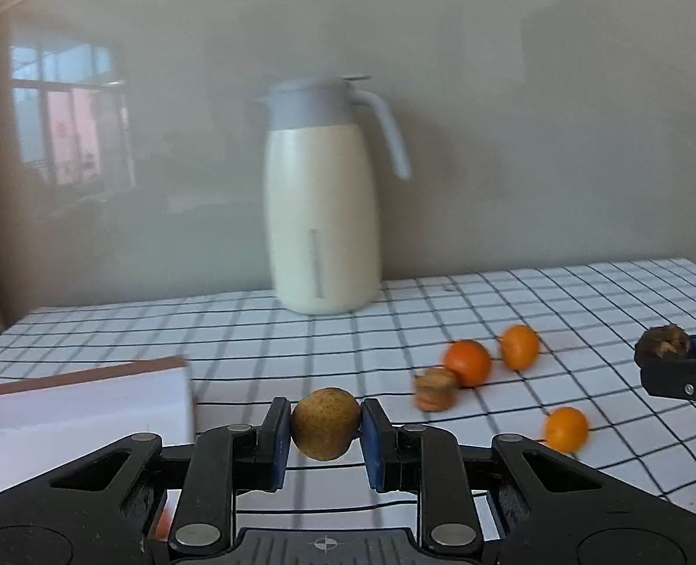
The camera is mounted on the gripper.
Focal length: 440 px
Which is the more faraway one, the open box seen at <35, 427> or the dark fruit seen at <663, 342>?
the open box
How long would a straight line from the small yellow-brown pear seen at <325, 424> to the dark fruit seen at <663, 342> be (metres)? A rough figure will do.
~0.18 m
Depth of the cream jug seen at <324, 205> from the viewer (metres)? A rough figure will do.
~0.47 m
How far is the small yellow-brown pear seen at <325, 424> from me, looking through this camera (metres)? A rough figure will do.
~0.14 m
depth check: the surface at <256, 357> beyond the surface at <494, 232>? (Y/N)
N
Could you estimate how far the surface at <446, 320> is from the camera (metres)? A rough figure will do.
~0.48 m
What's the straight distance from the surface at <494, 232> over to the open box seen at <35, 427> (metres)? A rough figure will do.
~0.62 m
Quick one: how much further out is the surface at <635, 273> than the surface at <667, 322> (metres)? A rough figure will do.
~0.15 m
